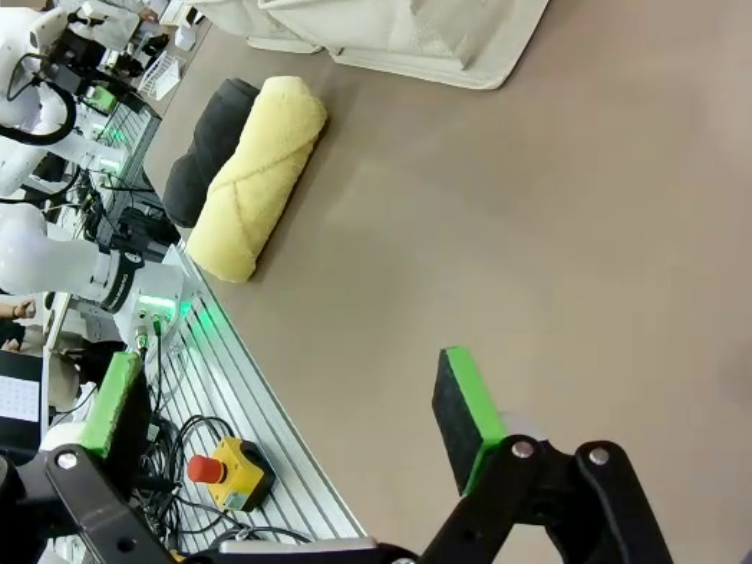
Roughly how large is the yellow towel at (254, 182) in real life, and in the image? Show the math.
True size ≈ 21.7 cm
Endpoints: (210, 272), (303, 82)
Size in the image = sqrt((303 - 210)^2 + (272 - 82)^2) = 212 px
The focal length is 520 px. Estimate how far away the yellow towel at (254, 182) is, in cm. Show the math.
Distance = focal length * true size / size in the image = 520 * 21.7 / 212 = 53.2 cm
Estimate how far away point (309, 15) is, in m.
0.46
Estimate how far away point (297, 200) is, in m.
0.55
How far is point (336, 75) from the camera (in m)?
0.57
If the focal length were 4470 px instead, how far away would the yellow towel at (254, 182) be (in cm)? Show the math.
Distance = focal length * true size / size in the image = 4470 * 21.7 / 212 = 457.5 cm
